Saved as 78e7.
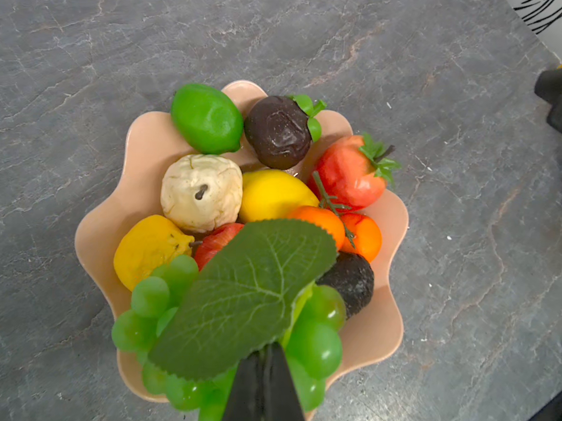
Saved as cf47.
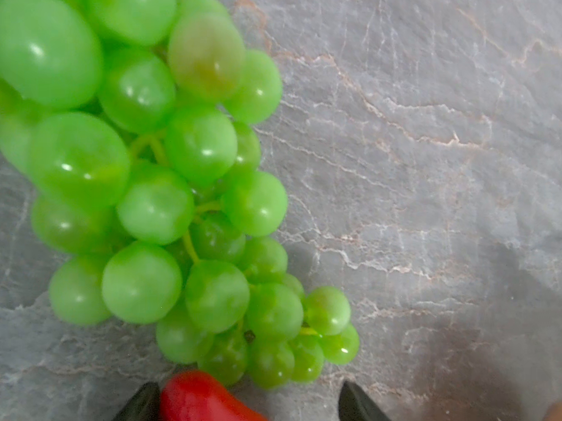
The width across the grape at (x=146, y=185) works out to 0.016m.
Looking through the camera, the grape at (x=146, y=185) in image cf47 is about 0.064m away.
